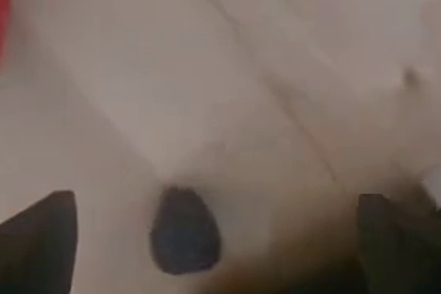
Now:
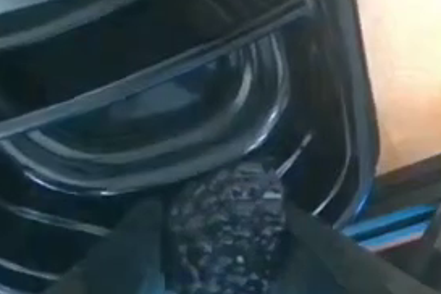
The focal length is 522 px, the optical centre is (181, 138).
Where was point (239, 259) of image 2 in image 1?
moved
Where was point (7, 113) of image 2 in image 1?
out of view
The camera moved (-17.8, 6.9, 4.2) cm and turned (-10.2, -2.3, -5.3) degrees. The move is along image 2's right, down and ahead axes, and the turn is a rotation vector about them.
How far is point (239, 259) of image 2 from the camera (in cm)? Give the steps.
In image 1: it moved, so can't triangulate
Depth ≈ 9.4 cm
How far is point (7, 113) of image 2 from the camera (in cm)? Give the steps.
In image 1: out of view, so can't triangulate
Depth ≈ 18.5 cm
